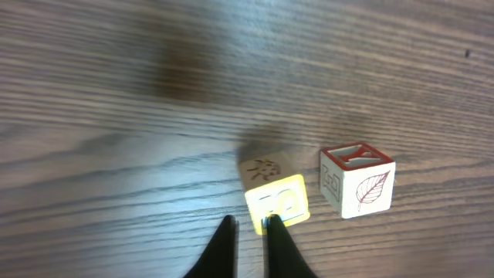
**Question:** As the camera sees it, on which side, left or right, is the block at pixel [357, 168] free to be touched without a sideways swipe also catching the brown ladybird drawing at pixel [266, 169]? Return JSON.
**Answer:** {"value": "right"}

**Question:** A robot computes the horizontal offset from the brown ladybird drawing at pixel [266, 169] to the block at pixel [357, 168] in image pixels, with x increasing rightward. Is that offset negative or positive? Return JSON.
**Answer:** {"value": "positive"}

